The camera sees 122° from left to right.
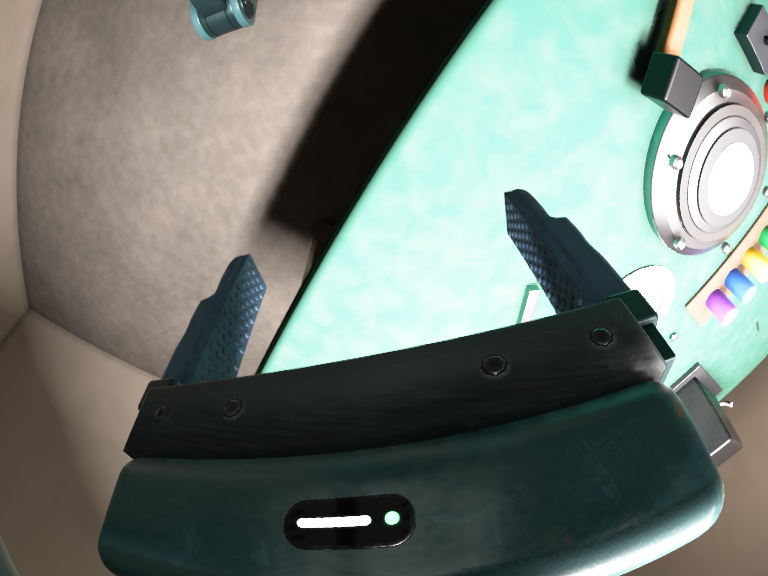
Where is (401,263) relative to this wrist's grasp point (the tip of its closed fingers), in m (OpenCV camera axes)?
(0.025, -0.012, 0.312)

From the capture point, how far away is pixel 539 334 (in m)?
0.061

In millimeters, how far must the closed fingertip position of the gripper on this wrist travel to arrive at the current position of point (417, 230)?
292

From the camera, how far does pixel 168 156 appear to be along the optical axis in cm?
104.2

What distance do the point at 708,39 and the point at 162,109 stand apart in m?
1.376

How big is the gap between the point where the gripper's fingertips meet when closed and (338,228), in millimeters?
313

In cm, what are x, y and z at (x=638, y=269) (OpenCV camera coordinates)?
(40.4, -2.9, 47.6)

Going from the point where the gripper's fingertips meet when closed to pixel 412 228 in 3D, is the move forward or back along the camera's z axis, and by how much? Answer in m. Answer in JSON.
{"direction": "forward", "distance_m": 0.282}

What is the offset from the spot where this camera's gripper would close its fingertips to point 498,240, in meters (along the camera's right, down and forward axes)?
(0.150, -0.041, 0.295)

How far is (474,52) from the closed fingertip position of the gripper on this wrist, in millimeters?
289

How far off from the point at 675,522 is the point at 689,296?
0.736 metres

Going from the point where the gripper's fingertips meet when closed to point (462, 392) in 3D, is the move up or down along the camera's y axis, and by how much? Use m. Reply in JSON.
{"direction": "down", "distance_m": 0.037}

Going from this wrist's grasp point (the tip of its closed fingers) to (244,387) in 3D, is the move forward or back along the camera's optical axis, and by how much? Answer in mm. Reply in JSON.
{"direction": "back", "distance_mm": 82}

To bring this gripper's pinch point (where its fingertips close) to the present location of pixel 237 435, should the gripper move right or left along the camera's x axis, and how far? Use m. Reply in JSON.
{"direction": "left", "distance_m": 0.024}

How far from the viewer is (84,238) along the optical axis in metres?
1.198

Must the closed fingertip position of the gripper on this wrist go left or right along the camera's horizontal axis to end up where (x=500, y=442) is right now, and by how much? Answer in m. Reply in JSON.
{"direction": "right", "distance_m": 0.020}

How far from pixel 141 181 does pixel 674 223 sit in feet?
4.944

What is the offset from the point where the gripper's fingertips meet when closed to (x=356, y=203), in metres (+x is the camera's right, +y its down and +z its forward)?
(-0.030, -0.081, 0.271)

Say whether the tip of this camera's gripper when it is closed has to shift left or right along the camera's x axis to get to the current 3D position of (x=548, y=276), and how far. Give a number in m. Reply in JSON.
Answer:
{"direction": "right", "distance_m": 0.055}

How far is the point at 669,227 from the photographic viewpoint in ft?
1.321
